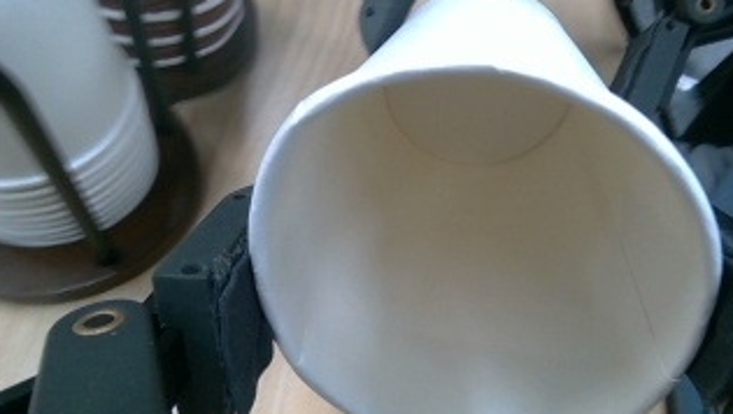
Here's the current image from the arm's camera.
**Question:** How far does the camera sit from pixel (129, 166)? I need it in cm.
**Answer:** 19.6 cm.

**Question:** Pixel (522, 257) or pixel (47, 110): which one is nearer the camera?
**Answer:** Pixel (522, 257).

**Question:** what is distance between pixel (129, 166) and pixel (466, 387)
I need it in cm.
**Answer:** 16.0 cm.

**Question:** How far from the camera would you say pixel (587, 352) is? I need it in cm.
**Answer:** 8.1 cm.

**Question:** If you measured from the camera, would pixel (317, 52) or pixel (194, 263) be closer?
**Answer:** Pixel (194, 263).

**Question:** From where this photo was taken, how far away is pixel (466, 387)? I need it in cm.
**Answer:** 8.7 cm.

